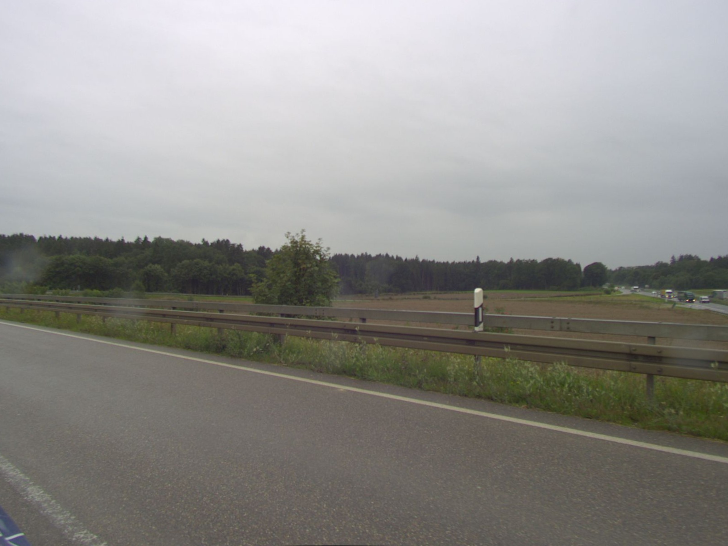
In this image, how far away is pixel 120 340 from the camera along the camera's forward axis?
1101 cm

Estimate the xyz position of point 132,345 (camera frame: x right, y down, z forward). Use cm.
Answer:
(-537, 162, 1019)

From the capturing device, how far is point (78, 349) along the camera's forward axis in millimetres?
9419

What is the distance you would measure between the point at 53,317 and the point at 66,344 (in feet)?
20.4

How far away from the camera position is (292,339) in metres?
8.93

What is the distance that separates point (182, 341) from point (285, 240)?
6993mm

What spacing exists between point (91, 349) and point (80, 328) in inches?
202

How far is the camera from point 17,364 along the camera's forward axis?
7753 mm

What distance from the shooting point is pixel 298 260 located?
15844 mm

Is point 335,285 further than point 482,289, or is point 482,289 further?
point 335,285

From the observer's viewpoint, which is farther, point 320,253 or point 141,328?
point 320,253

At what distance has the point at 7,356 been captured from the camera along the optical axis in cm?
858

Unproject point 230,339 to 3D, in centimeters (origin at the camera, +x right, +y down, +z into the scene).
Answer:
(-272, 130, 904)

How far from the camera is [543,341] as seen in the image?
216 inches

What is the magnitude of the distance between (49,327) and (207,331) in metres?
7.15

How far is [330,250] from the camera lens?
53.0 ft

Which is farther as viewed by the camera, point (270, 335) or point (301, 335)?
point (270, 335)

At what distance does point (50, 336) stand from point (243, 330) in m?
7.05

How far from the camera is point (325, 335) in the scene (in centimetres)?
757

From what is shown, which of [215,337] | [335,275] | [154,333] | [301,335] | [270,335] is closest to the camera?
[301,335]

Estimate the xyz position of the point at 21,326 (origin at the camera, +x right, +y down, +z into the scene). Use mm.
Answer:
(-11910, 1784, 15073)

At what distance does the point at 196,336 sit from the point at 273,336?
2964mm

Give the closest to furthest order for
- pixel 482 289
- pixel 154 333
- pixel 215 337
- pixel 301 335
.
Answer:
1. pixel 482 289
2. pixel 301 335
3. pixel 215 337
4. pixel 154 333
